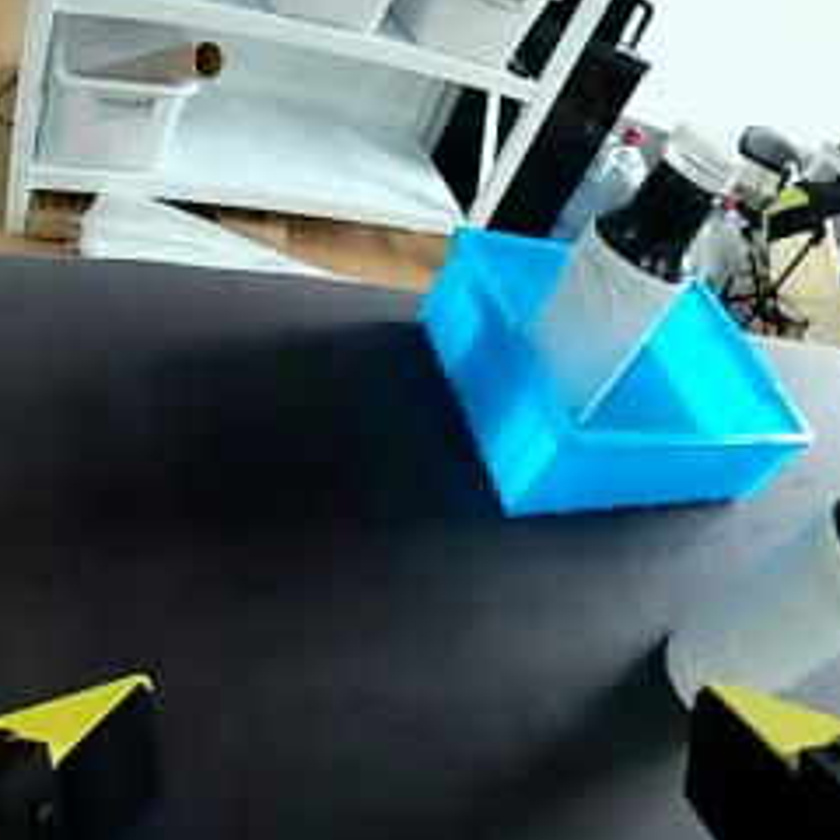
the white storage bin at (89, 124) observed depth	1.309 meters
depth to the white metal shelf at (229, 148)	1.614 meters
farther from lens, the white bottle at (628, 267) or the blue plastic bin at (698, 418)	the blue plastic bin
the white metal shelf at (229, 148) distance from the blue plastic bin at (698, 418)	1.423 meters
